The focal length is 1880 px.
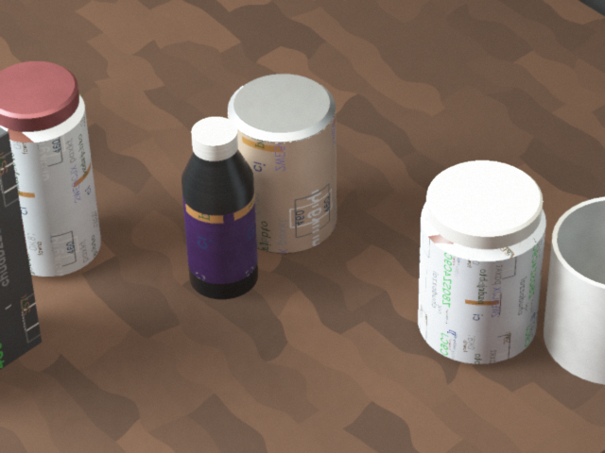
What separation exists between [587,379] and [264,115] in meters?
0.28

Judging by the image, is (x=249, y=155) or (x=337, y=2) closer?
(x=249, y=155)

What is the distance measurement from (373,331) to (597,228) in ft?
0.54

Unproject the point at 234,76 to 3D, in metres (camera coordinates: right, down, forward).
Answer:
(-0.054, -0.119, 1.488)

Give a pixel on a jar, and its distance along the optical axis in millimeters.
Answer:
(481, 261), 1178 millimeters

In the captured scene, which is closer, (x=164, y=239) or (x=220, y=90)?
(x=164, y=239)

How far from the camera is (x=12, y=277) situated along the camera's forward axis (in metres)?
1.22

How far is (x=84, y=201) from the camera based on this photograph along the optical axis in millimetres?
1285

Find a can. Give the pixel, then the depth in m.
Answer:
(288, 159), 1.268 m

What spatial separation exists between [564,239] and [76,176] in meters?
0.33

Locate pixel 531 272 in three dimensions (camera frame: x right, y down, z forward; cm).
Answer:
(14.7, 2.9, 120.2)

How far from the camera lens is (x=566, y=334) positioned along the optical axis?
48.12 inches

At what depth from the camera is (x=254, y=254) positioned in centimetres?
129.1

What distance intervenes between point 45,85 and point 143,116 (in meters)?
0.21

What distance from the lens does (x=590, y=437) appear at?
47.11 inches

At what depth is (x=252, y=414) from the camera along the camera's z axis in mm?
1217

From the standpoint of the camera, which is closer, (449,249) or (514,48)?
(449,249)

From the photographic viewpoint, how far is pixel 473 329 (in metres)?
1.22

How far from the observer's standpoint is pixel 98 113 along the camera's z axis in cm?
145.6
